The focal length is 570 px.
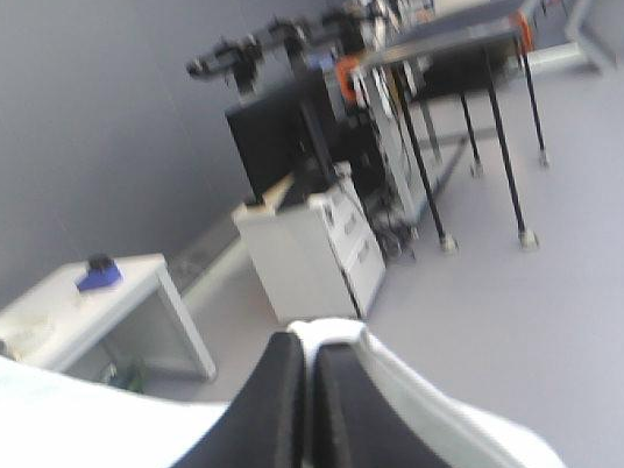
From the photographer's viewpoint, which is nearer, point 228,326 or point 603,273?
point 603,273

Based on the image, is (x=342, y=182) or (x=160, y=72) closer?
(x=342, y=182)

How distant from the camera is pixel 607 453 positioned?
1.456 meters

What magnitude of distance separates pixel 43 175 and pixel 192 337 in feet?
3.200

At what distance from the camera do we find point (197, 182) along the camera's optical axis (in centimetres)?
322.9

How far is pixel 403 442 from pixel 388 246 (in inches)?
104.67

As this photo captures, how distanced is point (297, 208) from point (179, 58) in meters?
1.438

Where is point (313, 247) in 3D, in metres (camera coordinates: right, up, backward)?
(0.007, -0.053, -2.261)

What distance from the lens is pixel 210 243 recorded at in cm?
330.7

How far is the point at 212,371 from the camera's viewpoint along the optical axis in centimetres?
237.8

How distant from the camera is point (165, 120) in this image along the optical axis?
3042 mm

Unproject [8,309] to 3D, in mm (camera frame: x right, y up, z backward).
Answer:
(-1159, -287, -2204)

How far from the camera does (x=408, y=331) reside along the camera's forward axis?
2.184m

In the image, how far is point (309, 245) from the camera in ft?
7.426

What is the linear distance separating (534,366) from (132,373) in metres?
1.698

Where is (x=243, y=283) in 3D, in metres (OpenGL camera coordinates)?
(-0.359, -0.261, -3.029)

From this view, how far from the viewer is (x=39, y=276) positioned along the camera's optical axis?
248.3 cm

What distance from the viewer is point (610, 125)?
10.160 ft

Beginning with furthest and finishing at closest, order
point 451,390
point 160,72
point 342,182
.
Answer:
1. point 160,72
2. point 342,182
3. point 451,390

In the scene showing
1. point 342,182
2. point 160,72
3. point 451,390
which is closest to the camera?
point 451,390

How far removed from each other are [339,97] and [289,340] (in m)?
2.473

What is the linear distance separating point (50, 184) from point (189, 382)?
1058mm
